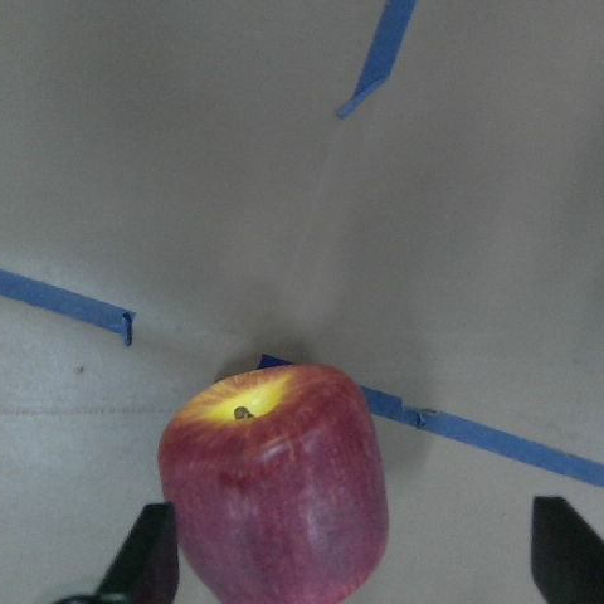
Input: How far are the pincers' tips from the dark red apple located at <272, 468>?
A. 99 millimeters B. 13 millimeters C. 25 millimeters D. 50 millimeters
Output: C.
